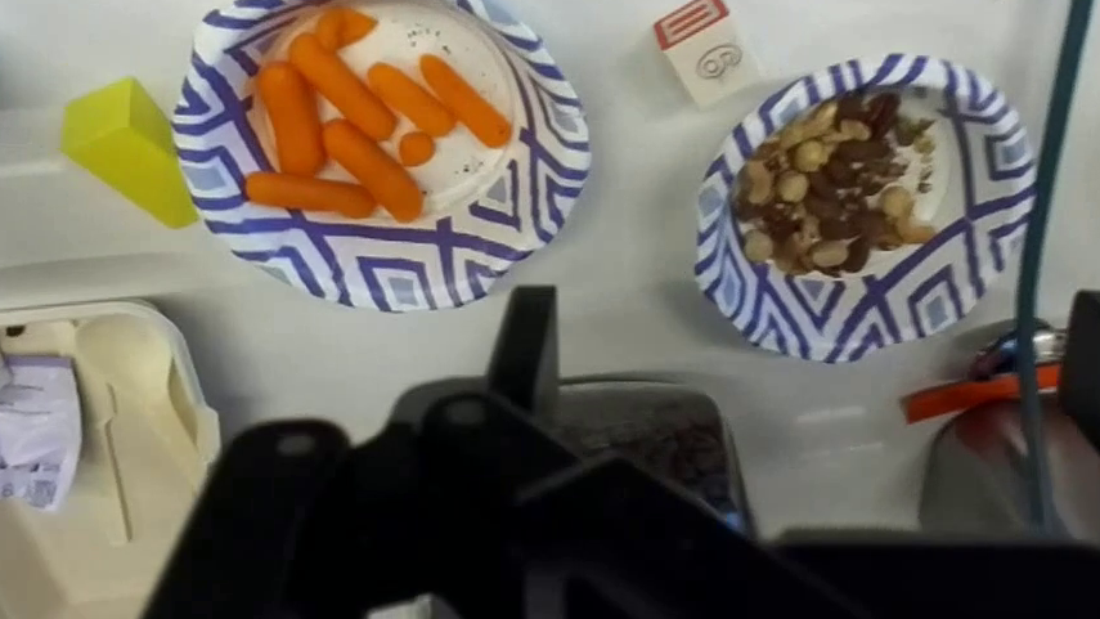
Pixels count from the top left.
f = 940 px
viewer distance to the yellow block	349 millimeters
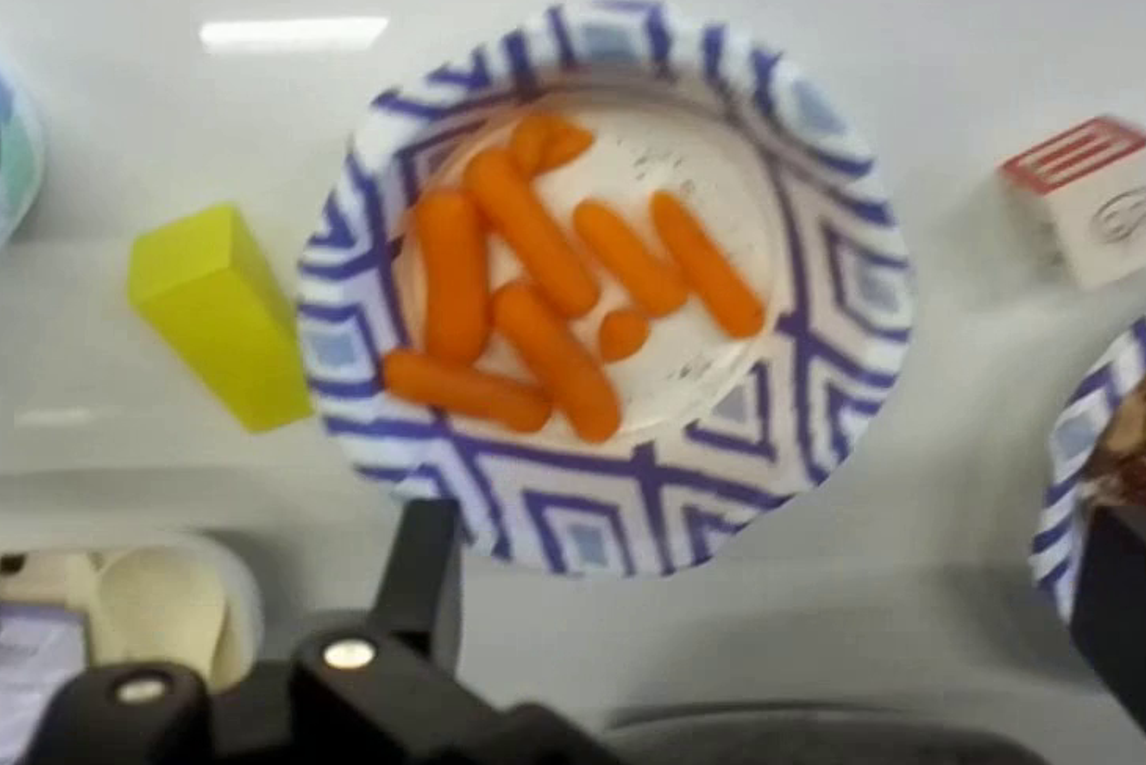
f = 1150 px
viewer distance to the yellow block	292 millimeters
